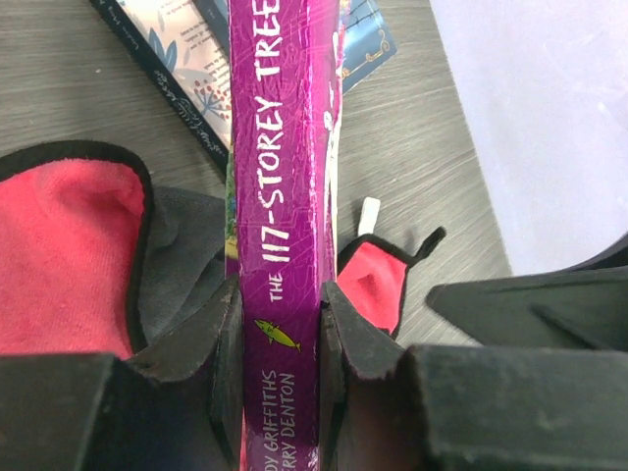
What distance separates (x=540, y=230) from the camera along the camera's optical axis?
0.539 m

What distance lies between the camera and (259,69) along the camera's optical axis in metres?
0.105

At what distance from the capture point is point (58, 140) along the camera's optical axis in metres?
0.216

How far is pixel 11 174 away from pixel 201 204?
98 millimetres

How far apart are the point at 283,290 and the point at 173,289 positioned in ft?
0.451

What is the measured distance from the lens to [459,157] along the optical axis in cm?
50.8

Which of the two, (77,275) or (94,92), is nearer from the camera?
(77,275)

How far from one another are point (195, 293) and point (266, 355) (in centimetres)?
13.8

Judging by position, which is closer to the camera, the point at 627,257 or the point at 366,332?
the point at 366,332

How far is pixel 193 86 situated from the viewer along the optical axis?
252 millimetres

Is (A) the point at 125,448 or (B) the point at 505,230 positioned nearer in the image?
(A) the point at 125,448

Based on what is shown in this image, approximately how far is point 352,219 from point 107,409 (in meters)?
0.332

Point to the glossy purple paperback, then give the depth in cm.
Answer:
(279, 148), 10.8 cm

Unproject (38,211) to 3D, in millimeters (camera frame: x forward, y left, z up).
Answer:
(197, 134, 12)

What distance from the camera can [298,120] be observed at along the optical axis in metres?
0.107

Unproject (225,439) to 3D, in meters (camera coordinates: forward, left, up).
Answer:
(0.095, 0.020, -0.046)

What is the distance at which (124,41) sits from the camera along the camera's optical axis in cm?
24.5

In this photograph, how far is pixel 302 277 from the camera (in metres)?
0.113
